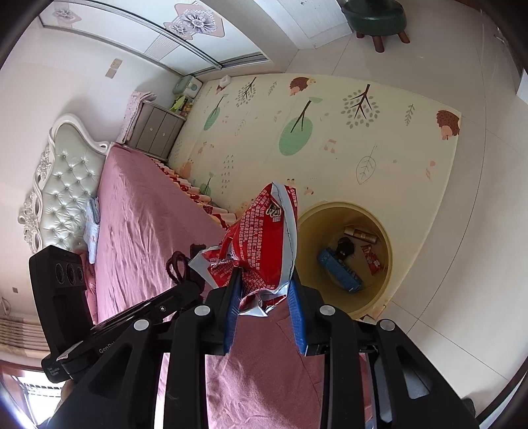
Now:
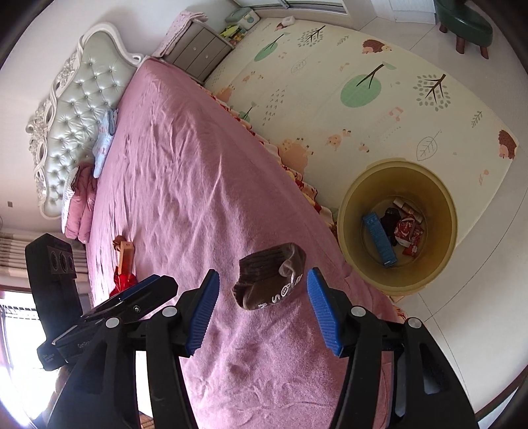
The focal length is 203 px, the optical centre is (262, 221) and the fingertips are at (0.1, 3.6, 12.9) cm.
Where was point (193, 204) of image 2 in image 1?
[162, 288]
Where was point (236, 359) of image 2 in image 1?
[209, 391]
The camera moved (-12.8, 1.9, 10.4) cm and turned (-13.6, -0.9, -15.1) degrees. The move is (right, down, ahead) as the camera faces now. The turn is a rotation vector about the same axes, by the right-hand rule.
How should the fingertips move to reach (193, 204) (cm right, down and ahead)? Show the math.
Same point in image 1: (162, 288)
Lens distortion: too large to triangulate
Depth by eye ~ 33.0 cm
Right of the camera ~ -11.8 cm
Down from the camera ~ -2.9 cm
Offset = (right, down, depth) - fingertips = (-11.8, -2.9, 33.0) - (0.1, 3.6, 12.9) = (-11.9, -6.5, 20.1) cm
Would closing now pinch that exact spot? no
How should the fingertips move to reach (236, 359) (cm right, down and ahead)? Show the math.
Same point in image 1: (209, 391)
Lens distortion: too large to triangulate
Depth by eye ~ 22.8 cm
Right of the camera ~ -3.6 cm
Down from the camera ~ 18.7 cm
Offset = (right, down, depth) - fingertips = (-3.6, 18.7, 22.8) - (0.1, 3.6, 12.9) = (-3.7, 15.1, 9.9) cm
Would closing now pinch that exact spot? no
